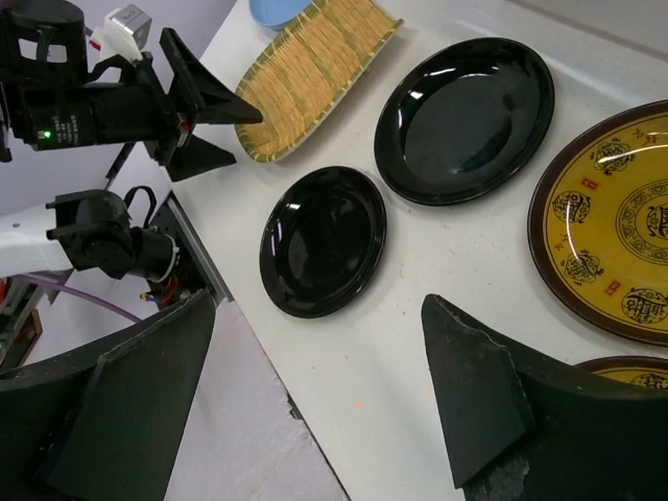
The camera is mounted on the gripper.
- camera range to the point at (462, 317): 0.116 meters
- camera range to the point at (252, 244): 0.474 meters
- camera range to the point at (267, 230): 0.434 meters
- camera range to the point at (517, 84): 0.319 meters
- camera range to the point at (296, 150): 0.469 meters
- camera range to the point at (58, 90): 0.337 meters
